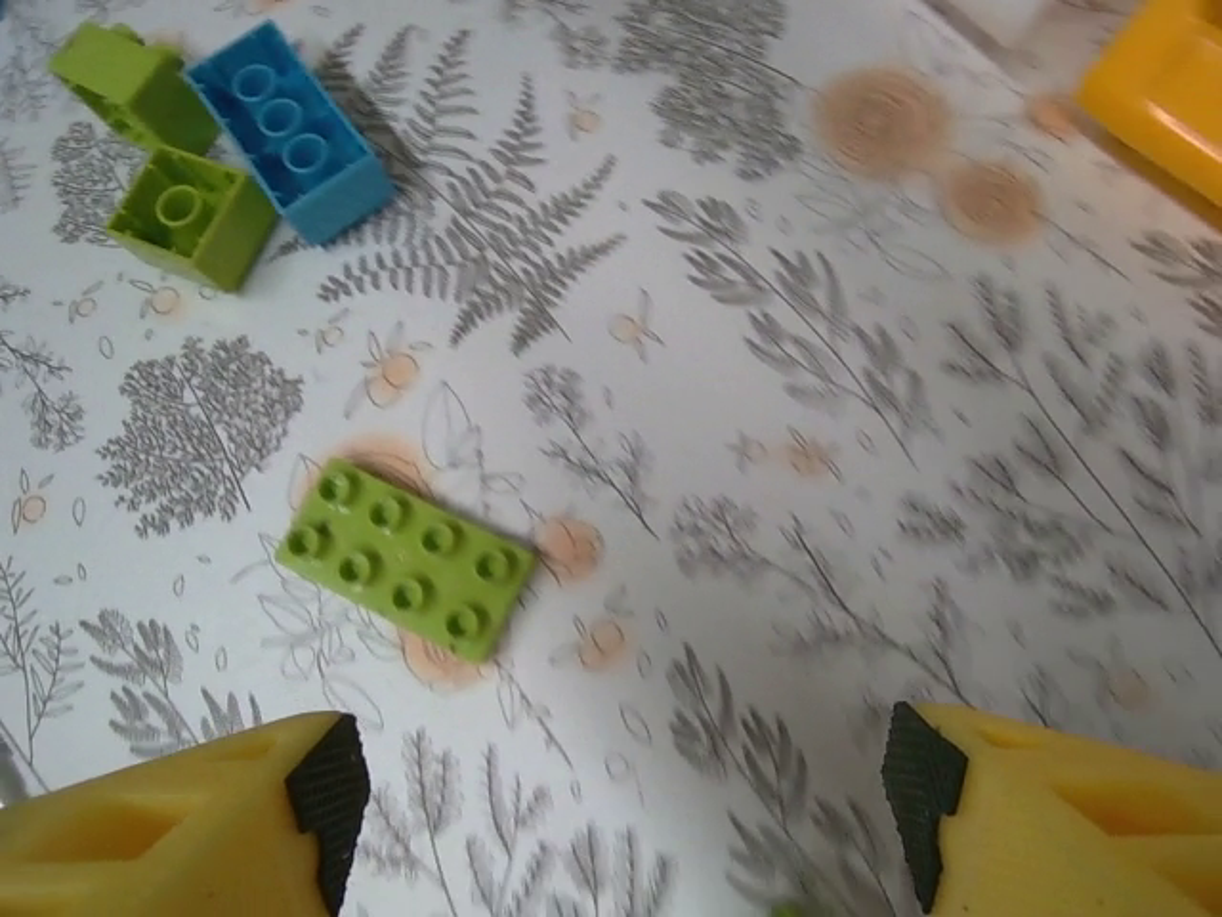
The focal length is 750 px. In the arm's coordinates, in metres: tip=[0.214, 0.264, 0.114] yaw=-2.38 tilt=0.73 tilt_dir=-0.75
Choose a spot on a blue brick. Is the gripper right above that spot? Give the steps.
Blue brick: at (291, 130)
Where the gripper would land: (645, 710)
Error right in the picture ≈ -0.098 m
Error up in the picture ≈ 0.164 m
Picture right, in the arm's axes = (cos(yaw), sin(yaw)) = (cos(-2.38), sin(-2.38)) = (-0.724, -0.690)
Picture up, in the arm's axes = (-sin(yaw), cos(yaw)) = (0.690, -0.724)
Move = error right * picture right + error up * picture up = -0.098 * (-0.724, -0.690) + 0.164 * (0.690, -0.724) = (0.184, -0.051) m
Goal = tip + move = (0.214, 0.264) + (0.184, -0.051) = (0.398, 0.213) m
Length of the move = sqrt(0.184^2 + (-0.051)^2) = 0.191 m
Lined up (within 0.02 m)? 0.191 >= 0.02, so no
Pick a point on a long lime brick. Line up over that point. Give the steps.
Long lime brick: at (407, 556)
Where the gripper would land: (645, 710)
Error right in the picture ≈ -0.060 m
Error up in the picture ≈ 0.040 m
Picture right, in the arm's axes = (cos(yaw), sin(yaw)) = (cos(-2.38), sin(-2.38)) = (-0.724, -0.690)
Picture up, in the arm's axes = (-sin(yaw), cos(yaw)) = (0.690, -0.724)
Move = error right * picture right + error up * picture up = -0.060 * (-0.724, -0.690) + 0.040 * (0.690, -0.724) = (0.071, 0.012) m
Goal = tip + move = (0.214, 0.264) + (0.071, 0.012) = (0.285, 0.276) m
Length of the move = sqrt(0.071^2 + 0.012^2) = 0.072 m
Lined up before moving (within 0.02 m)? 0.072 >= 0.02, so no
